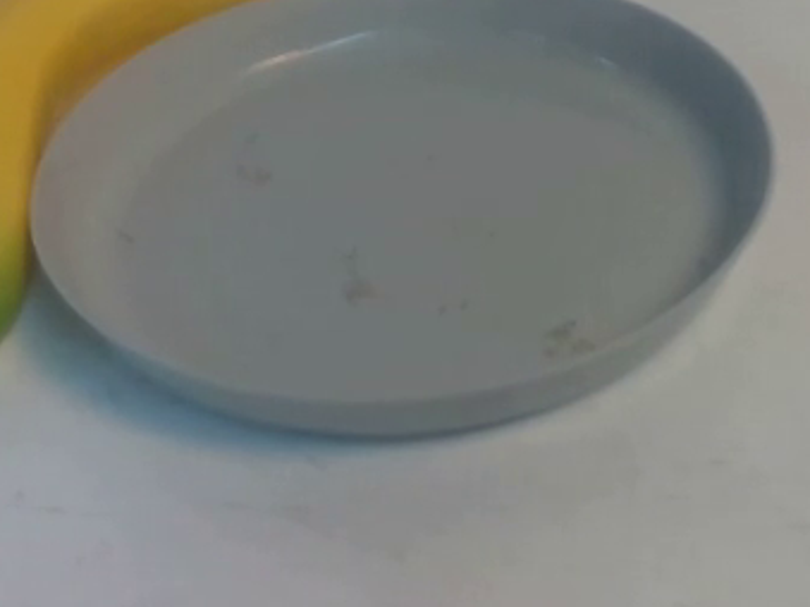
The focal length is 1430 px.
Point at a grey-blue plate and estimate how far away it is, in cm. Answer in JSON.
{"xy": [701, 132], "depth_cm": 38.0}
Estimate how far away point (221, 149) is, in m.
0.393
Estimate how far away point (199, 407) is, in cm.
32.0
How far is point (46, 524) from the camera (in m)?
0.296
